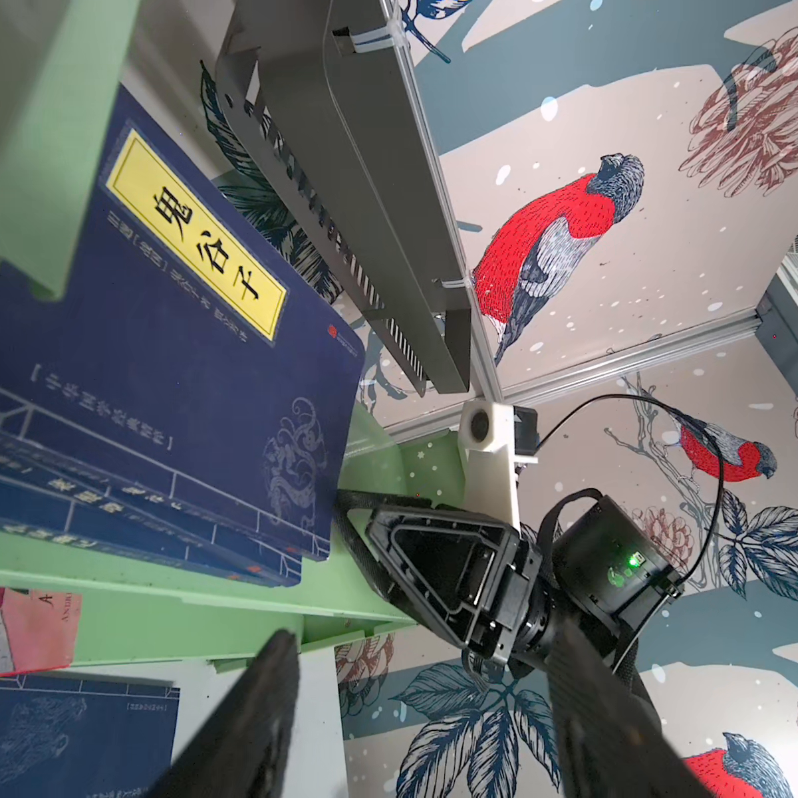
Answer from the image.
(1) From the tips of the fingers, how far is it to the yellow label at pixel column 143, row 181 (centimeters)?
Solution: Around 17.1 centimetres, I'd say.
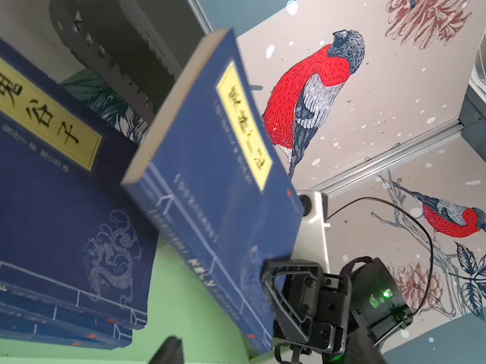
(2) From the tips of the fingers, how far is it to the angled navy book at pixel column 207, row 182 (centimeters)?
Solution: Around 9.7 centimetres, I'd say.
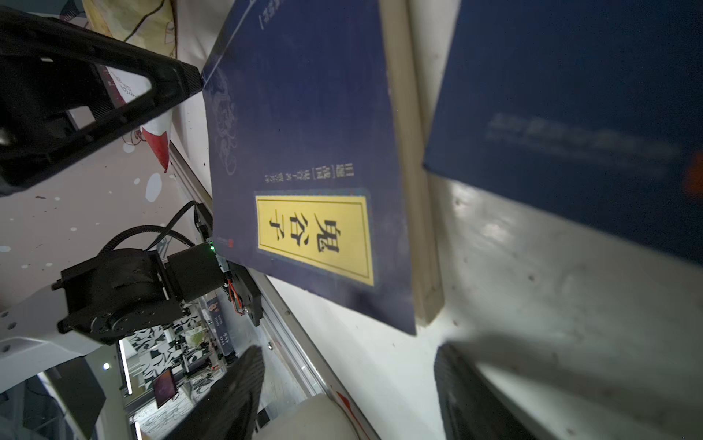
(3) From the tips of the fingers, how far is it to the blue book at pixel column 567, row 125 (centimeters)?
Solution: Around 9.2 centimetres, I'd say.
